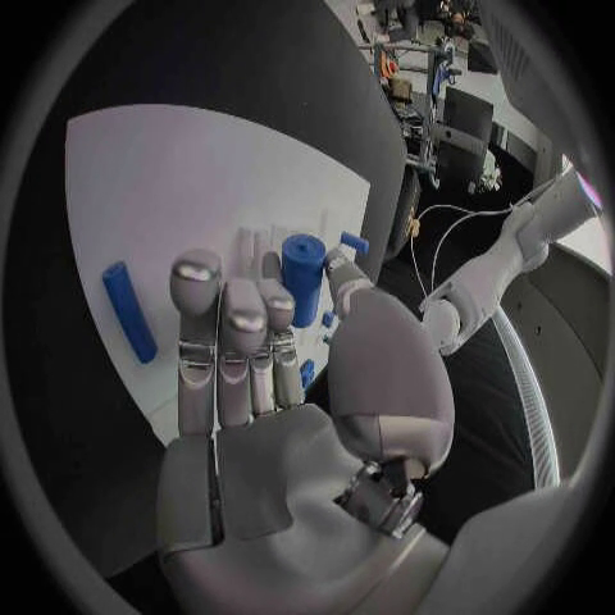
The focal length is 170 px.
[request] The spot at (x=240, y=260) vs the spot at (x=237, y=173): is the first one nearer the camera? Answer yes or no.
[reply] No
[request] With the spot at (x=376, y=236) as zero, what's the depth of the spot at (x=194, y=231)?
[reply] About -0.355 meters
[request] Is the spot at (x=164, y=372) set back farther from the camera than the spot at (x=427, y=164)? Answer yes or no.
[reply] No
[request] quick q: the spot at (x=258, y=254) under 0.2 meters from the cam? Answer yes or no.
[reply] Yes
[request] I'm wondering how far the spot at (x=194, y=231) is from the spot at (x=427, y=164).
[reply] About 1.282 meters
